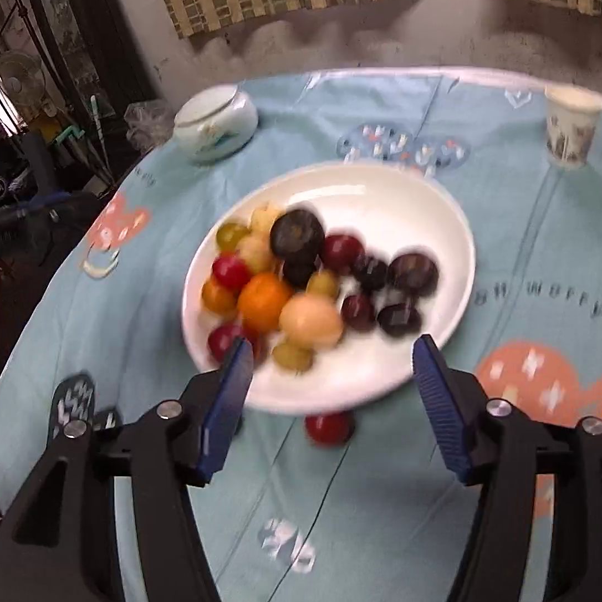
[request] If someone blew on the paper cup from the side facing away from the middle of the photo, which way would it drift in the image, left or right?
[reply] left
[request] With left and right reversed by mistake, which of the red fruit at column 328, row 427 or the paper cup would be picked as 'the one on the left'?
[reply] the paper cup
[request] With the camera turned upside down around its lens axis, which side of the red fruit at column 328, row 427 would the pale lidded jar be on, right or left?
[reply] right
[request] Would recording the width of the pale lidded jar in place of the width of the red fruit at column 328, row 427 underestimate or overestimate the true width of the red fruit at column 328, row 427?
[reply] overestimate
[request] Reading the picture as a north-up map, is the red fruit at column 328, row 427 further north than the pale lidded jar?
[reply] no
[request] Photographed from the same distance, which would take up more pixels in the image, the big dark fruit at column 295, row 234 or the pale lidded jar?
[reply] the pale lidded jar
